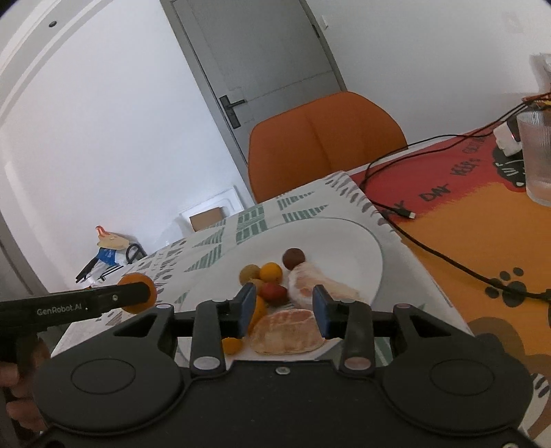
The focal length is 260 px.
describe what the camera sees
A dark gripper is in front of a white plate holding several round and brownish items, on a table with a patterned covering, with a chair and a door behind.
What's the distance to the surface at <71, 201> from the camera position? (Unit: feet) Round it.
5
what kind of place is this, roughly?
It's an indoor room with a table and a chair, with pale walls and a door behind.
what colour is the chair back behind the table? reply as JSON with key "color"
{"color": "brown"}
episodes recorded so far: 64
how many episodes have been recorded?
64 episodes have been recorded so far.
